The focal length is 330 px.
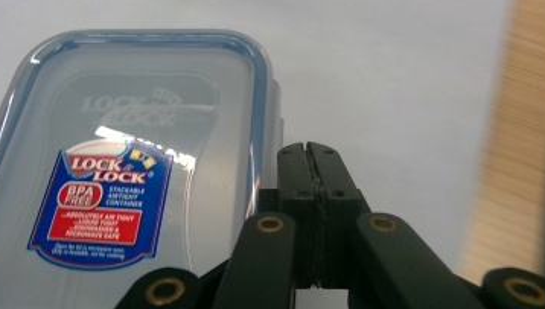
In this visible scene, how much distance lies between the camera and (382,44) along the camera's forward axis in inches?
7.07

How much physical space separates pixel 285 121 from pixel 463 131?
0.283 feet

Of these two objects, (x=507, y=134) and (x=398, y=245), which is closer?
(x=398, y=245)

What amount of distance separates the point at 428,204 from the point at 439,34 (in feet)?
0.32

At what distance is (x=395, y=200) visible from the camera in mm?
146

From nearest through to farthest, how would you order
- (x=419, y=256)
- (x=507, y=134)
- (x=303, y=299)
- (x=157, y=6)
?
(x=419, y=256), (x=303, y=299), (x=507, y=134), (x=157, y=6)

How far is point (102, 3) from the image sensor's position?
0.664 ft

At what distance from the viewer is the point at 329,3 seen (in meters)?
0.19

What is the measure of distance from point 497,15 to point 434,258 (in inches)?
7.30

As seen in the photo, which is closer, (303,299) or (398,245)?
(398,245)

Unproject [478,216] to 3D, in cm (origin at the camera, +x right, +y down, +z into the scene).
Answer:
(9.7, 2.9, 15.3)

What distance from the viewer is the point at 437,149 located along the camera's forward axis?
15.5cm

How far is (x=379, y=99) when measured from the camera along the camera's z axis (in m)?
0.17

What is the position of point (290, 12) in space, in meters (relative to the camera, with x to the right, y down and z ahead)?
(0.010, -0.083, 0.192)

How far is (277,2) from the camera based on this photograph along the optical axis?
195 millimetres

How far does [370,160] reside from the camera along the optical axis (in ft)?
0.51

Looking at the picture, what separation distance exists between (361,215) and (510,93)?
0.515 ft
